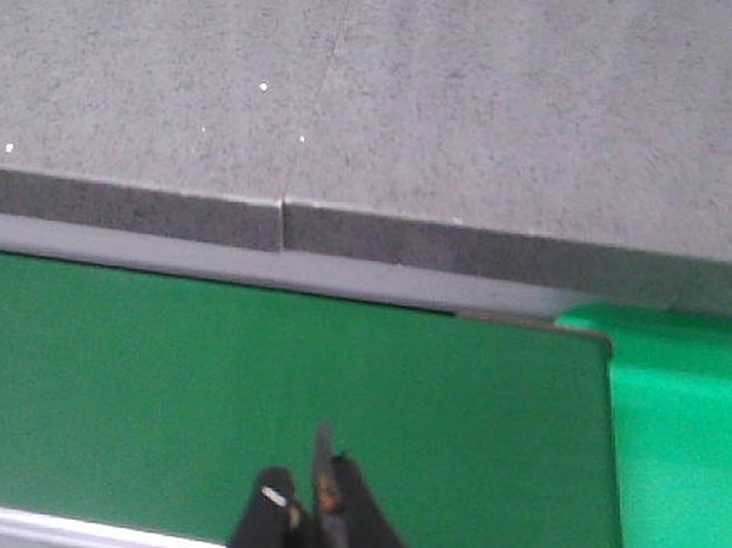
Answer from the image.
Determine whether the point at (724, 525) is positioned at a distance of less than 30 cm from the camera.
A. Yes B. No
B
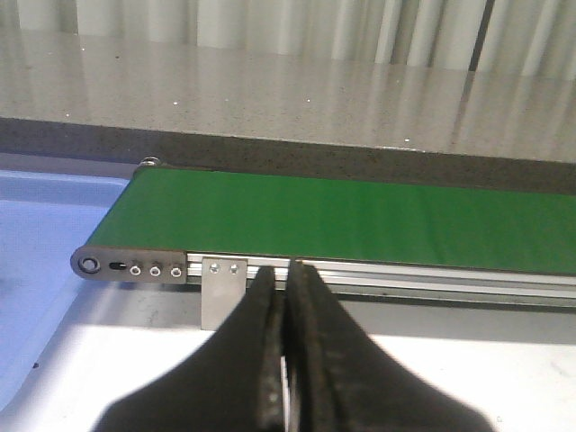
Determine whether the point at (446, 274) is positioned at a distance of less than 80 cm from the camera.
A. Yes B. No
A
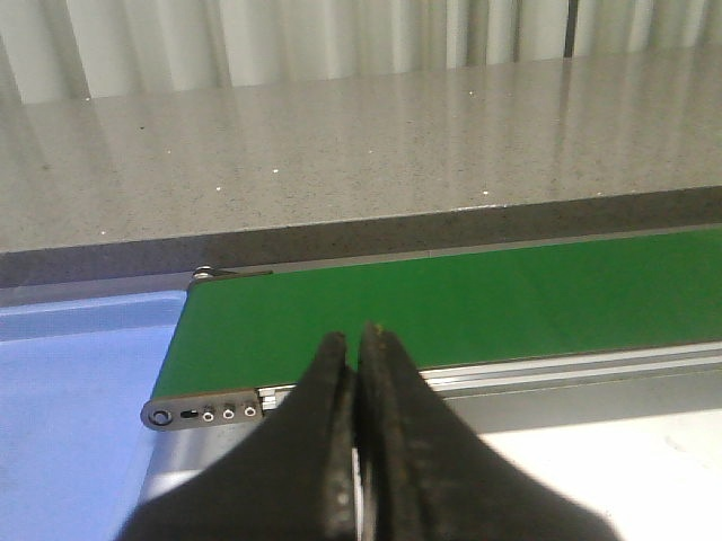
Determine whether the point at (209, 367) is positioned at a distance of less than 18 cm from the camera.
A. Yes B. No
B
